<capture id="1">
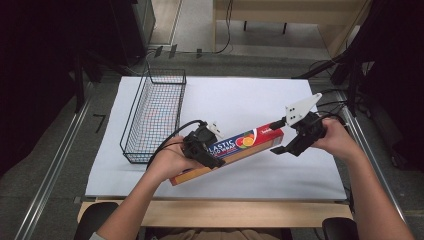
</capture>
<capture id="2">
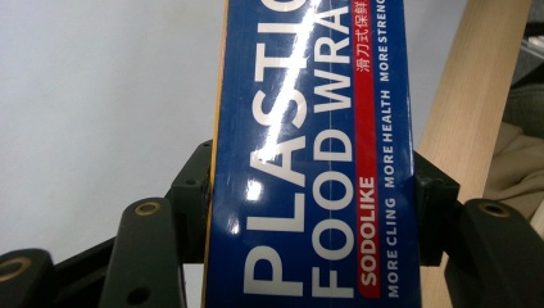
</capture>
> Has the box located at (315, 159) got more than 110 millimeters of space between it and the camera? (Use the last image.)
no
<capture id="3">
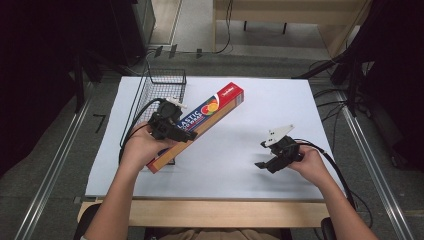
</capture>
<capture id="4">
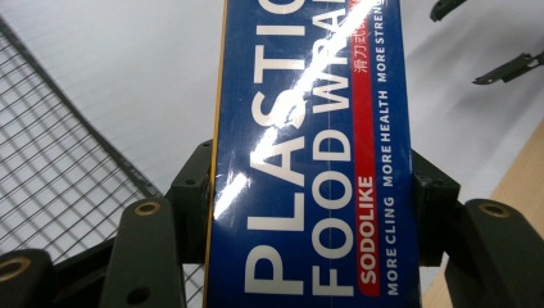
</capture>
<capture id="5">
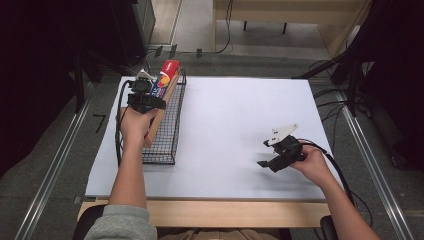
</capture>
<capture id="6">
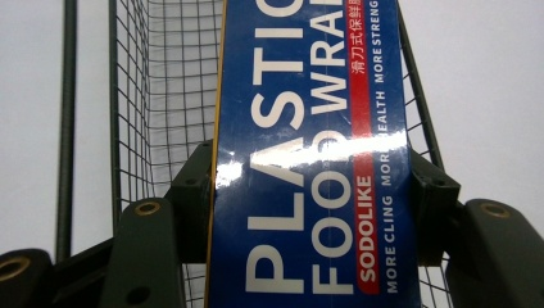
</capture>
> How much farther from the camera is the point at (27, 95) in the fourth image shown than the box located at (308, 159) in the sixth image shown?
166 millimeters
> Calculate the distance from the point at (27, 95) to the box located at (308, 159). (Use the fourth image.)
287 millimeters
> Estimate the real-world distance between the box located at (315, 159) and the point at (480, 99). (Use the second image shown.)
252 millimeters
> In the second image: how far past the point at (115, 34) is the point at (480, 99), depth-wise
47 millimeters
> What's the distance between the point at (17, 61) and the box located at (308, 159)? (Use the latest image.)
255 millimeters
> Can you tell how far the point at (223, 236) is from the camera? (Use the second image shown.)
74 millimeters
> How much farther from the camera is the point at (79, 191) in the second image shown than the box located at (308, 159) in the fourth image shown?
101 millimeters
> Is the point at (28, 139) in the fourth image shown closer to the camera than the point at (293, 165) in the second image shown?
no
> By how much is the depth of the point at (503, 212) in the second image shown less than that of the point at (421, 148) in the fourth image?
199 millimeters
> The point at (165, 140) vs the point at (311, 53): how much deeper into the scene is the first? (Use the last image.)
119 millimeters
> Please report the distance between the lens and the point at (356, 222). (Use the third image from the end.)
74 millimeters
